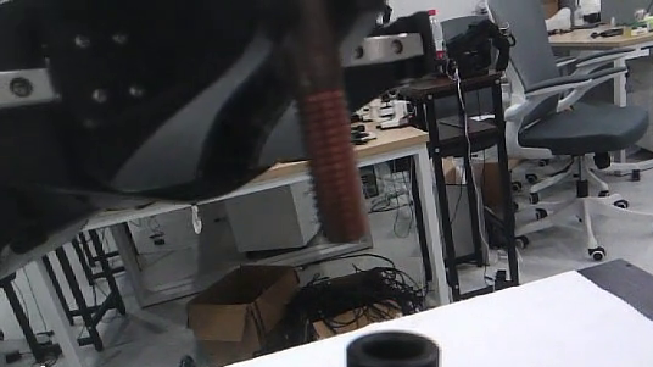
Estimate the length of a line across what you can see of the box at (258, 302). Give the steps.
Real size ≈ 42.4 cm
Edges: (199, 343), (296, 277)
Size in the image = √((296 − 199)² + (343 − 277)²) = 117 px
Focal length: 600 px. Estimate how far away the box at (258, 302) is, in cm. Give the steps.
Depth = focal length × real size / size in the image = 600 × 42.4 / 117 = 217.4 cm
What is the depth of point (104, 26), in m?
0.132
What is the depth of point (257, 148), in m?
0.149
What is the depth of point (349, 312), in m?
2.021
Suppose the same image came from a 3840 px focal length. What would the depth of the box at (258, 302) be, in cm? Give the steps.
Depth = focal length × real size / size in the image = 3840 × 42.4 / 117 = 1391.6 cm
